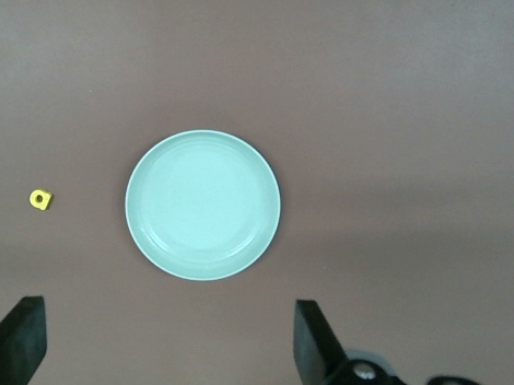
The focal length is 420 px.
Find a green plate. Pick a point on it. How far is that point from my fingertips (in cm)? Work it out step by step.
Where the fingertips would meet: pixel (173, 308), depth ≈ 16.4 cm
Green plate: pixel (202, 191), depth ≈ 56.0 cm
Ahead = object depth - fingertip depth = 56.0 - 16.4 = 39.6 cm
Right of the fingertips ≈ 1.2 cm
Down from the fingertips ≈ -1.1 cm
Distance = √(ahead² + right² + down²) = √(39.6² + 1.2² + (-1.1)²) = 39.6 cm
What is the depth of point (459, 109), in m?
0.54
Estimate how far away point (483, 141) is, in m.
0.55
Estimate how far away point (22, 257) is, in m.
0.58
